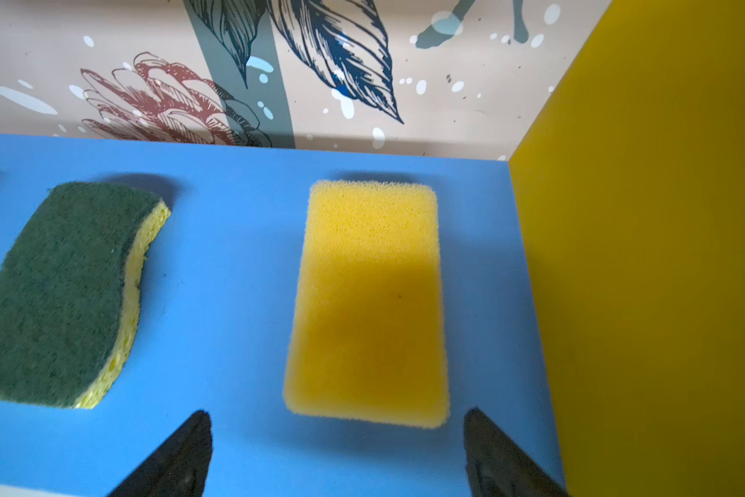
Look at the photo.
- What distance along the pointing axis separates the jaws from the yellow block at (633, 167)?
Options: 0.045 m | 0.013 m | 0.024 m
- 0.045 m
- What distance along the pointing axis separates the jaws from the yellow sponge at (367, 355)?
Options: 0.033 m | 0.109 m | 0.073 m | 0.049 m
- 0.033 m
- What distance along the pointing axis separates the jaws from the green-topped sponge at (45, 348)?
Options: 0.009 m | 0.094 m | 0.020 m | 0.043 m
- 0.043 m
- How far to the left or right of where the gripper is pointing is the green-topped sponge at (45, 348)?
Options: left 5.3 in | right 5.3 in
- left 5.3 in
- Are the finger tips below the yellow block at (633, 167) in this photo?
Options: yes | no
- yes
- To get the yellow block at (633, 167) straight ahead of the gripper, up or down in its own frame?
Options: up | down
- up
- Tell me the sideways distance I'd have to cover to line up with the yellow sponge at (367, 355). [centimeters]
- Right 1.4 cm.
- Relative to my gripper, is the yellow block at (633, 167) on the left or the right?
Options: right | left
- right
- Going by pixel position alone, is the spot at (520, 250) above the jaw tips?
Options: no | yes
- yes
